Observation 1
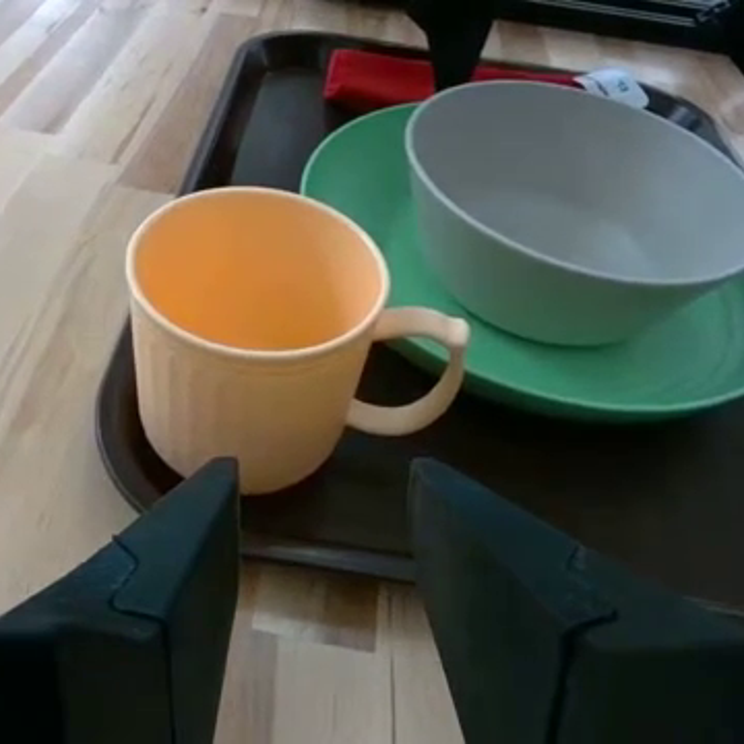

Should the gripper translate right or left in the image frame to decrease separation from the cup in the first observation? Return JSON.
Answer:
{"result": "left"}
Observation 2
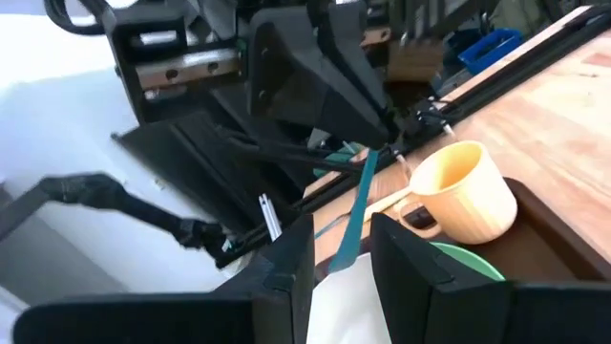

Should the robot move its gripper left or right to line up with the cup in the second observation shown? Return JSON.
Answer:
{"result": "right"}
